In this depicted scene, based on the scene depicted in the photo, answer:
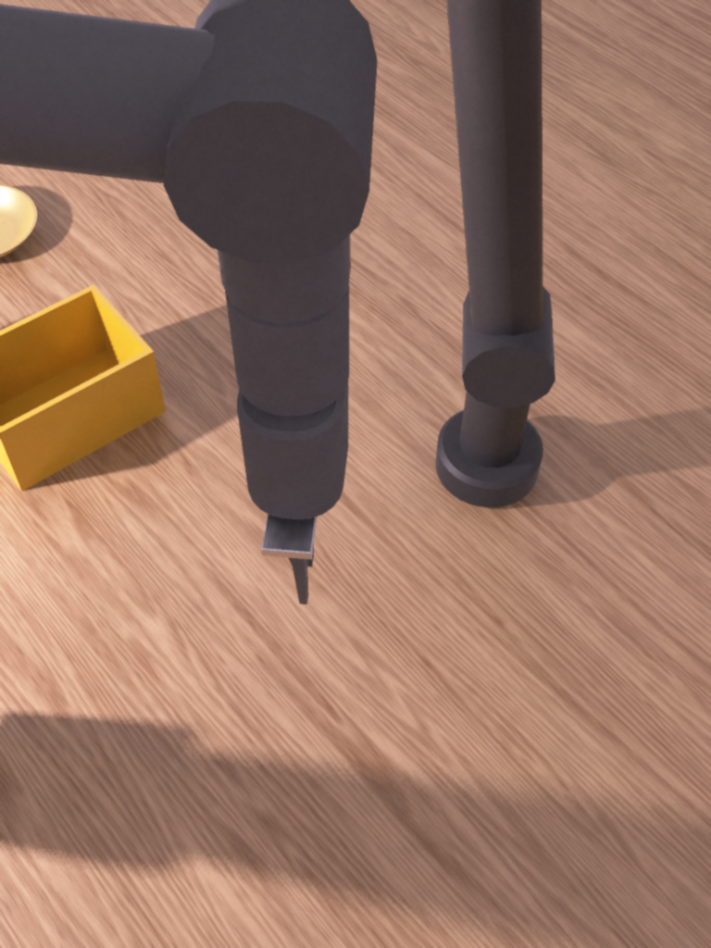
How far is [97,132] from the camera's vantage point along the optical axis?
1.116 feet

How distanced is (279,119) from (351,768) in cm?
58.1

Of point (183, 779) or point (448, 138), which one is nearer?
point (183, 779)

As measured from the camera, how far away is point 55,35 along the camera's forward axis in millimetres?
335

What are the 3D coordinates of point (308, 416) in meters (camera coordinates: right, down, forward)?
(-0.019, -0.023, 0.453)

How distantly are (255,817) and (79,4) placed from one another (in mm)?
1057

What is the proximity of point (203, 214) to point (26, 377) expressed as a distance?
2.285 feet

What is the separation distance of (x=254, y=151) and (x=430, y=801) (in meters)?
0.57

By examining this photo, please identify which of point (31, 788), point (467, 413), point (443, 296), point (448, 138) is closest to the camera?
point (31, 788)

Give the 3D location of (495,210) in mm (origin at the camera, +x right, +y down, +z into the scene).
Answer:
(89, -167, 707)

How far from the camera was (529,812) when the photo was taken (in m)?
0.79

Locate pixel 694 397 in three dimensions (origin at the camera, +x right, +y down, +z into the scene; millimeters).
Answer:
(309, -69, 1016)

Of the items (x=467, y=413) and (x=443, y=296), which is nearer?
(x=467, y=413)

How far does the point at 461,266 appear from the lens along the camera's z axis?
1.12 meters

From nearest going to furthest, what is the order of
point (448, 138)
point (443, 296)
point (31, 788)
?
point (31, 788), point (443, 296), point (448, 138)

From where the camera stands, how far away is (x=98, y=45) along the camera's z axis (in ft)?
1.10

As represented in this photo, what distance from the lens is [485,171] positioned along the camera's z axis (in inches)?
26.93

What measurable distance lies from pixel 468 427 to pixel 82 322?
1.192ft

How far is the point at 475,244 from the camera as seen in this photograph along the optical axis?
29.13 inches

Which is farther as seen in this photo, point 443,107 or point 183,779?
point 443,107

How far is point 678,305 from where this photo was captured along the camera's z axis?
42.70 inches

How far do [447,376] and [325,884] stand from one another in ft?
1.54

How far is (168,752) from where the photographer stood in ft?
2.67
